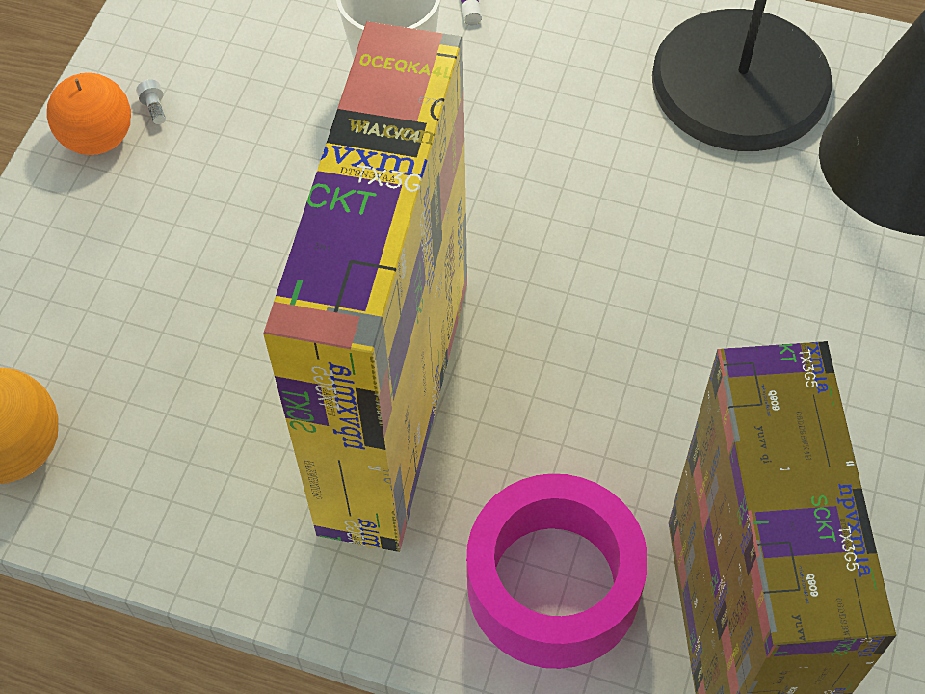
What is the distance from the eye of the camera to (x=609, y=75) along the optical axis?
3.650 ft

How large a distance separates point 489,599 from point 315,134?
41.4 cm

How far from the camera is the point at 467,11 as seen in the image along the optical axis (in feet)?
3.709

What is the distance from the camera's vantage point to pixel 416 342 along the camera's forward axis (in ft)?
2.713

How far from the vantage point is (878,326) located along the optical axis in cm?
99.5

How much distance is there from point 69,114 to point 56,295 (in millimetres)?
134

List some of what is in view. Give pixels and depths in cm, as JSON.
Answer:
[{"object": "bolt", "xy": [151, 98], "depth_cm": 108.8}, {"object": "box", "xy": [376, 285], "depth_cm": 71.1}]

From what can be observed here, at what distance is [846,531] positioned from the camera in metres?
0.676

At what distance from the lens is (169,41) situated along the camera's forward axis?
1.136 m

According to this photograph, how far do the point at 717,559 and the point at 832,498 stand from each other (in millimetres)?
101

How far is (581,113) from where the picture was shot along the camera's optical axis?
1.094 meters

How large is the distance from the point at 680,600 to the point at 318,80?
49.6cm

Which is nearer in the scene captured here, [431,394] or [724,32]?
[431,394]

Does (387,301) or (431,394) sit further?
(431,394)

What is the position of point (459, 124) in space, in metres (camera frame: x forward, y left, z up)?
(0.840, 0.002, 0.131)

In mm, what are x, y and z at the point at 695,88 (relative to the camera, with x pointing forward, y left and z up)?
(1082, -177, 197)

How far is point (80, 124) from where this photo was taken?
1036 mm

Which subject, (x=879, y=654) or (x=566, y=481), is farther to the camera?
(x=566, y=481)
